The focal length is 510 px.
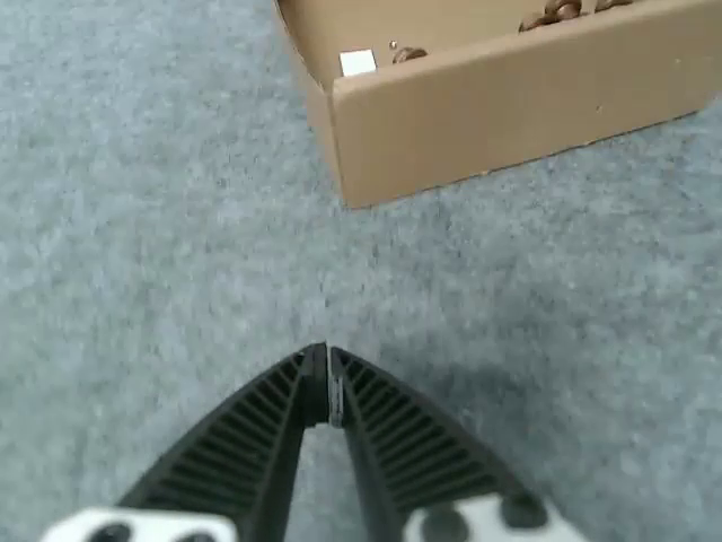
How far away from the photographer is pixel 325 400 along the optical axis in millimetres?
118

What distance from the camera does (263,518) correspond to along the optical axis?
0.268 ft

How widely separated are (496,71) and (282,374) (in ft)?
0.45

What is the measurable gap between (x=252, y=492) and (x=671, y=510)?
0.14 meters

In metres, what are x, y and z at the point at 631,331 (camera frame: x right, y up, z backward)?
(0.096, -0.021, -0.175)

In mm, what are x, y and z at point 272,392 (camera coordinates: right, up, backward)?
(-17, -27, -110)

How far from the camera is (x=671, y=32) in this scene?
195 mm

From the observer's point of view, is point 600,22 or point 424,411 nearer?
point 424,411

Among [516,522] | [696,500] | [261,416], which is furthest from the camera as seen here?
[696,500]

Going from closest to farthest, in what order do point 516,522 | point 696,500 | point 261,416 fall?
1. point 516,522
2. point 261,416
3. point 696,500

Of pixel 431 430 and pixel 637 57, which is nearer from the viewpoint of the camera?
pixel 431 430

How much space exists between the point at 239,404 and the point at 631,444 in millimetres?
124

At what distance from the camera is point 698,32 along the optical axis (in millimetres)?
199

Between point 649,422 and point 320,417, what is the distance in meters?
0.11

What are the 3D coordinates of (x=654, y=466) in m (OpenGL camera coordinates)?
(0.092, -0.060, -0.155)

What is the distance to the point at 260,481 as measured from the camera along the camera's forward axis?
86 mm

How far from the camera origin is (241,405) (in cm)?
10.4

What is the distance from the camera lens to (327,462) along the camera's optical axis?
161 mm

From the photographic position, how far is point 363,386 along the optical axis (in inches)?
4.52

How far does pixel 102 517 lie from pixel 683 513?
0.523 feet

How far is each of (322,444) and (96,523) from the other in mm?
96

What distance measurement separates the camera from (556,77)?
19.5 cm

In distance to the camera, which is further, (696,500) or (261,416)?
(696,500)
